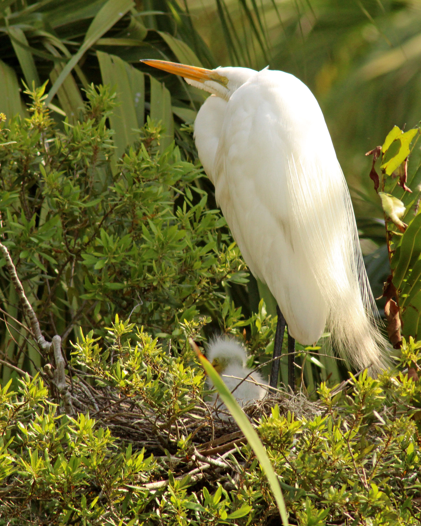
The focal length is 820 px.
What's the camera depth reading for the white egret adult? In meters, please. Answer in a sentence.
I'd estimate 1.24 m.
